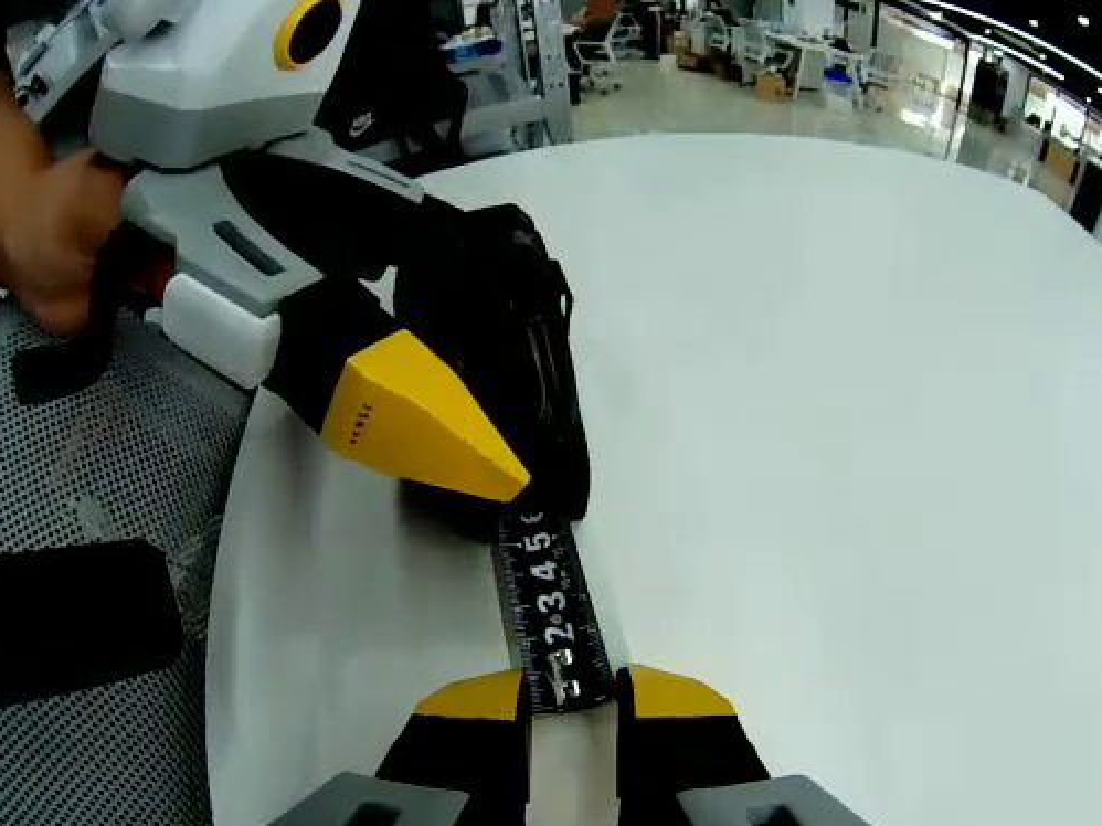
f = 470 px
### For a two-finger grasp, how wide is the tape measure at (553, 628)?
about 2.4 cm

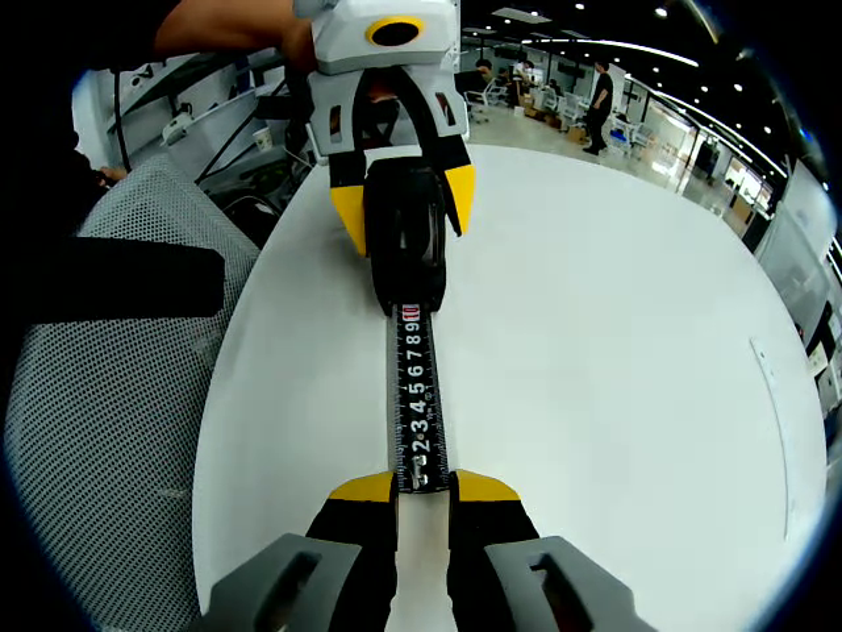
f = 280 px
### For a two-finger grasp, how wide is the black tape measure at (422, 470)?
about 2.2 cm

